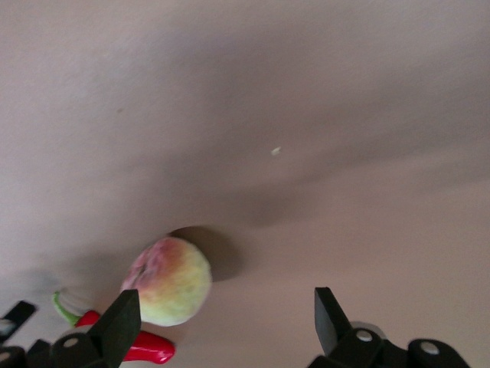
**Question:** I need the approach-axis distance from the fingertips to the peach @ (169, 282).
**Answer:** 0.080 m.

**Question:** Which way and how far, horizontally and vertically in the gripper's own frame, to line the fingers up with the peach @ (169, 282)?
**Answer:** Left by 0.053 m, down by 0.031 m.

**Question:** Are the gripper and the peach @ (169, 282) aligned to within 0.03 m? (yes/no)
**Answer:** No.

